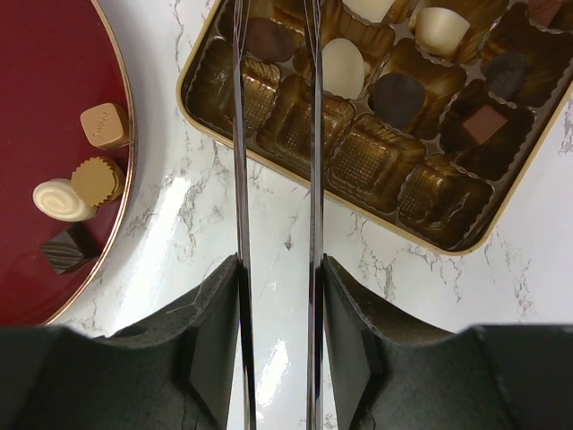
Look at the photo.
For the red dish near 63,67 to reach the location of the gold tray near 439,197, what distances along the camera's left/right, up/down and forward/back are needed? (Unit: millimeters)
right by 248; down by 85; forward by 3
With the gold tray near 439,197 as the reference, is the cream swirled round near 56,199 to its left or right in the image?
left
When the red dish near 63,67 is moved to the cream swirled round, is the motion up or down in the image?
down
